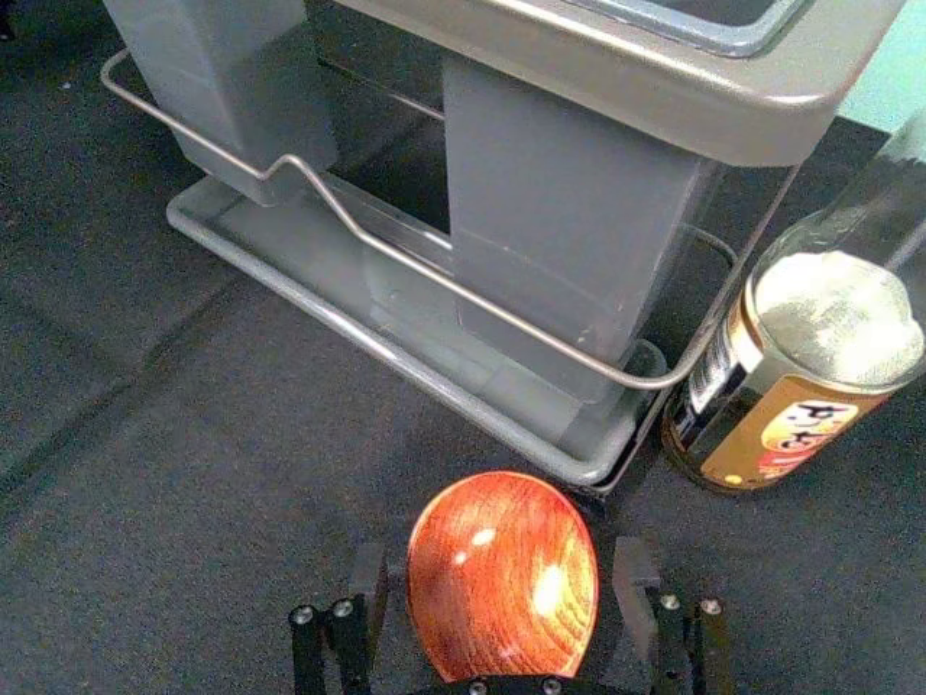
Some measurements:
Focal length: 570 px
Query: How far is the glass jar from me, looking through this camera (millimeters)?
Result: 135
